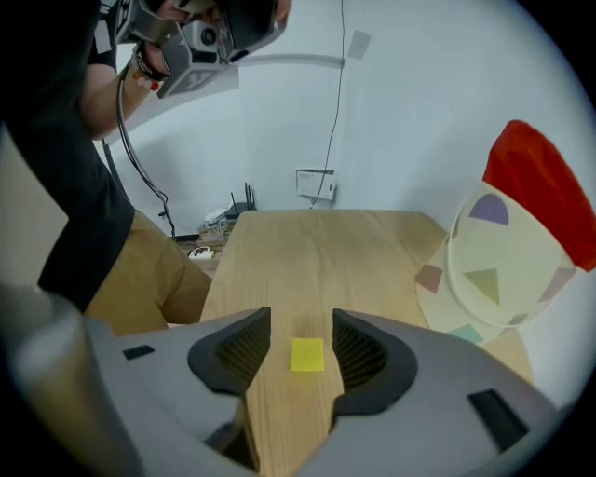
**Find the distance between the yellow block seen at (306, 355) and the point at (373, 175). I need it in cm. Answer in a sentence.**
The yellow block seen at (306, 355) and the point at (373, 175) are 78.2 centimeters apart.

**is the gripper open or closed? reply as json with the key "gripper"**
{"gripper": "open"}

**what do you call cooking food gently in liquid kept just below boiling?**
simmering

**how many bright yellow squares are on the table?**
just one

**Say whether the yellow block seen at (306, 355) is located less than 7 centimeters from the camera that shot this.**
No

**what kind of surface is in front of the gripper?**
a light wooden tabletop

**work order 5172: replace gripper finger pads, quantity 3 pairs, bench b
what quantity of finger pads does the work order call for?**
the work order calls for 3 pairs of finger pads.

